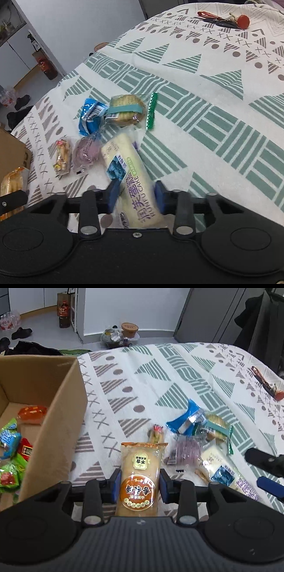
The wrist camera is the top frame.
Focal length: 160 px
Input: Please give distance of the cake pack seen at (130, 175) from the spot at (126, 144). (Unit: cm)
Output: It's about 5 centimeters.
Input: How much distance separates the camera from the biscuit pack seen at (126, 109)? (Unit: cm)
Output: 21 centimeters, roughly.
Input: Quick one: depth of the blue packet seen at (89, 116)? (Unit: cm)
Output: Roughly 22 centimeters.
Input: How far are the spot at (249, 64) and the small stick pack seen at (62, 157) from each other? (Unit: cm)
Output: Looks like 33 centimeters.
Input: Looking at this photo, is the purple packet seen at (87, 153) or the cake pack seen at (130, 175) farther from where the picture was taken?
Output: The purple packet is the farther one.
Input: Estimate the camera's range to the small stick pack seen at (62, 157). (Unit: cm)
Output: It's roughly 21 centimeters from the lens.
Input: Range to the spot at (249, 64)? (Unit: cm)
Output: 20 centimeters or so.
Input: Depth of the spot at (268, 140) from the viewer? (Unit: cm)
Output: Its depth is about 14 centimeters.
